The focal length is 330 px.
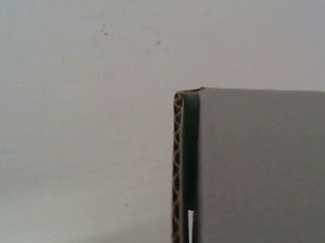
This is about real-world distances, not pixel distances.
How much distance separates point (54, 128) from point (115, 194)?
5.4cm

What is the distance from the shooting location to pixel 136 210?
0.20m

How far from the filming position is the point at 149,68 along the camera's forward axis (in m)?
0.23

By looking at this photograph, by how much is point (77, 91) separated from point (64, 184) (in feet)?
0.19

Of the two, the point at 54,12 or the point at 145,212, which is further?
the point at 54,12

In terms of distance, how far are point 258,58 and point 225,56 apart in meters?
0.03

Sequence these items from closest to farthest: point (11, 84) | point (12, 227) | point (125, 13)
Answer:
point (12, 227) < point (11, 84) < point (125, 13)

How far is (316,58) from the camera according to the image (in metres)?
0.27

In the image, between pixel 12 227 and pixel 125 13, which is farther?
pixel 125 13

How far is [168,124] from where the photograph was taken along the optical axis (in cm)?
22.5

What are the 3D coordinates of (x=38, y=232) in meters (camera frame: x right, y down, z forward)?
(-0.071, 0.064, 0.191)

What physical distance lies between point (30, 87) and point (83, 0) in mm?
72

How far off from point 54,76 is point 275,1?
7.25 inches

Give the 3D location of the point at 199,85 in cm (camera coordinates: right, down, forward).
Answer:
(2.6, -2.5, 23.9)

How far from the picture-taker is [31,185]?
198 mm

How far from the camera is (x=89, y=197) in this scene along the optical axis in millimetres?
202

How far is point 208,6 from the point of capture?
0.26 m

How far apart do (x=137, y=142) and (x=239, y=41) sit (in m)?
0.11

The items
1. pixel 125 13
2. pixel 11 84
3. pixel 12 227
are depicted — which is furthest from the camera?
pixel 125 13

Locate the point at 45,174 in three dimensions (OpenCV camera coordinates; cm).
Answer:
(-6.9, 3.2, 20.1)

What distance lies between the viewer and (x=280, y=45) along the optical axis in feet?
0.86

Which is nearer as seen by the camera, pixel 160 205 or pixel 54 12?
pixel 160 205

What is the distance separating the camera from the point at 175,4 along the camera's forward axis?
0.25 m
